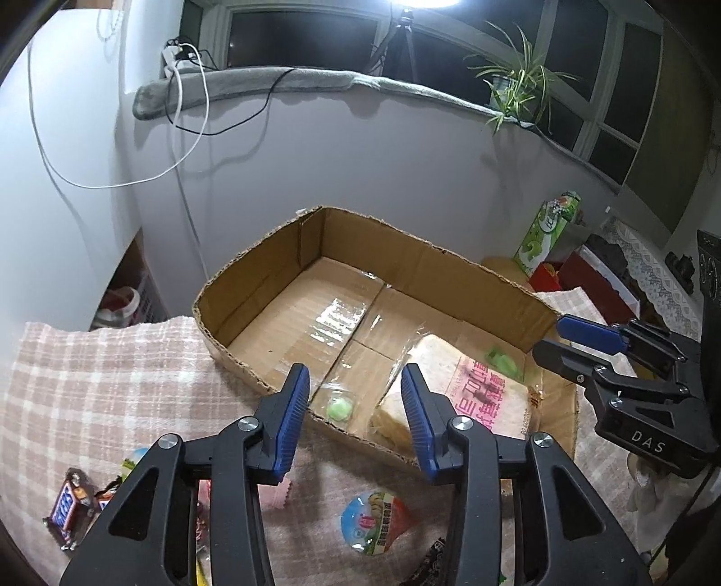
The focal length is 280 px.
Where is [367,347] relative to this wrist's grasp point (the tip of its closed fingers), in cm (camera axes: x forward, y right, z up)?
(9.1, 1.0, -0.4)

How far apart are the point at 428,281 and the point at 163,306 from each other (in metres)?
0.762

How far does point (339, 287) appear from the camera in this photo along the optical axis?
0.854 feet

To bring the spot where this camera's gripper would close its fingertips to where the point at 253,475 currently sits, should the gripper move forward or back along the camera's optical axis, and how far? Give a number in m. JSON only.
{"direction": "back", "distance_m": 0.068}

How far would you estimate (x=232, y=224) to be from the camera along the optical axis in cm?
56.2

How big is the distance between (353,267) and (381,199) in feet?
1.246

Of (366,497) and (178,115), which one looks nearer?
(366,497)

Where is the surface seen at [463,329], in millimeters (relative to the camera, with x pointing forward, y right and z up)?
(250, 103, -28)

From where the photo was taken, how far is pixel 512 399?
160mm

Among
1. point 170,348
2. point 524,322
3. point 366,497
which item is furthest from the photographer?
point 524,322

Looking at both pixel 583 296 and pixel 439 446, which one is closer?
pixel 439 446

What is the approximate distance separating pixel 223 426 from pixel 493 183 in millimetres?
753

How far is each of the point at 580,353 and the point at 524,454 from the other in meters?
0.098

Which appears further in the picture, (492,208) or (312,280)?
(492,208)

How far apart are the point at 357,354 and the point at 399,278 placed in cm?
9.1

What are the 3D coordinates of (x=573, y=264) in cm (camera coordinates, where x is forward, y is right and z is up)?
(61.0, 62.5, 10.0)

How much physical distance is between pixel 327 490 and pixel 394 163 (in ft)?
1.905

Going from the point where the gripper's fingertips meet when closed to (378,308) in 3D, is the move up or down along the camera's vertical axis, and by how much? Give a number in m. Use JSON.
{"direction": "up", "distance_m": 0.027}

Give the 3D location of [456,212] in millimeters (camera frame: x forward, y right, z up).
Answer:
(670, 265, 228)

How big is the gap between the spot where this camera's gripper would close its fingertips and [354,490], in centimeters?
8.8

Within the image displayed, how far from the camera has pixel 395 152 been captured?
52.2 cm

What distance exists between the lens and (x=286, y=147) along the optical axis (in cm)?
47.0

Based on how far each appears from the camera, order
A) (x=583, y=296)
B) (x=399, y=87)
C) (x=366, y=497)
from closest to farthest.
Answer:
(x=366, y=497) < (x=583, y=296) < (x=399, y=87)

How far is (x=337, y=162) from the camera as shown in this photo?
1.692 feet

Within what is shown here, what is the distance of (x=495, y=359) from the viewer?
0.223m

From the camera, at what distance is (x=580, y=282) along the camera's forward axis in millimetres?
606

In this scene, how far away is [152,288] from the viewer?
0.603 metres
